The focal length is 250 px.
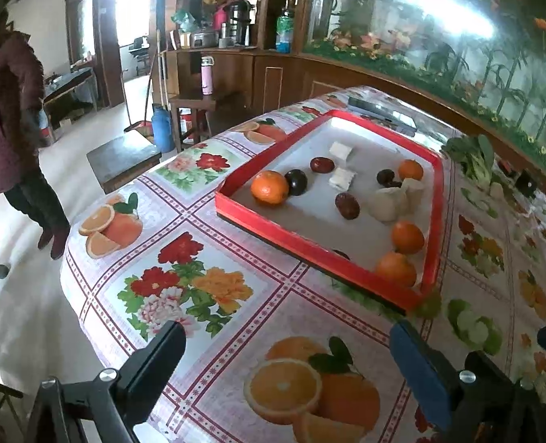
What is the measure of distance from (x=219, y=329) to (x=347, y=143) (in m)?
0.322

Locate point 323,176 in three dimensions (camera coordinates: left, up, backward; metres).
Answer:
(-0.059, 0.054, -0.288)

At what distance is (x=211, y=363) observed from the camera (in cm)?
13.6

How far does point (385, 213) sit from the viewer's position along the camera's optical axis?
233mm

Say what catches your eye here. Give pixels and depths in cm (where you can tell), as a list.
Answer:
- maroon coat [4, 114]
- dark plum [296, 182]: 24.7 cm
- red tray [323, 255]: 18.0 cm

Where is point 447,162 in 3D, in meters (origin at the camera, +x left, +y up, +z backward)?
(-0.331, 0.124, -0.382)

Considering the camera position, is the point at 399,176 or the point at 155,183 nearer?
the point at 155,183

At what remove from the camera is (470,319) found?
0.167m

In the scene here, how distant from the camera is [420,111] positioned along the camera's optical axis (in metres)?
0.575

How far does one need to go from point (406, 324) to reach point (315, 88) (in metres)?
1.506

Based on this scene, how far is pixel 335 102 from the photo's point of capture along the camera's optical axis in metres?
0.492

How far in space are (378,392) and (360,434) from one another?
0.109 feet

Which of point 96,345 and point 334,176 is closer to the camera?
point 96,345

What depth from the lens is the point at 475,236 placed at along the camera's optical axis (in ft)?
0.813

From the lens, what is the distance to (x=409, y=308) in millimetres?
162

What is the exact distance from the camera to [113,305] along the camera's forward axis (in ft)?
0.515

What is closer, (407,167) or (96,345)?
(96,345)

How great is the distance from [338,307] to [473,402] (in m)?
0.138
